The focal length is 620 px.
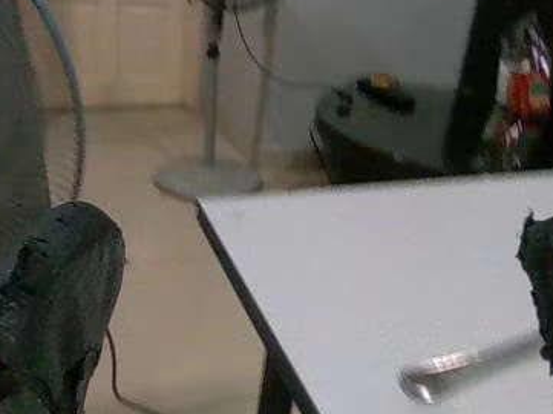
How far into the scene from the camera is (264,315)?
0.378 meters

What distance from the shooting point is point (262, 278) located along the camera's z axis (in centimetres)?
41.5

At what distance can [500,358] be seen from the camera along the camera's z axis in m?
0.350

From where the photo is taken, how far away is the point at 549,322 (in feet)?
0.308

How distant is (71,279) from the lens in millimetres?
79

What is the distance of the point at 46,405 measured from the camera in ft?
0.229

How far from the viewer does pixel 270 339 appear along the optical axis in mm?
363
